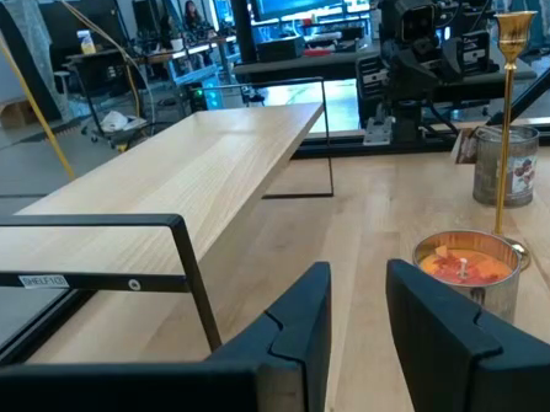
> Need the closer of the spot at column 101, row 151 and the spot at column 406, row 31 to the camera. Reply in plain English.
the spot at column 406, row 31
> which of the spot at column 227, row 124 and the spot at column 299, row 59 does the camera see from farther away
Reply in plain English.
The spot at column 299, row 59 is further.
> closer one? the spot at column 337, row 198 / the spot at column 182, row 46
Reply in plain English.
The spot at column 337, row 198.
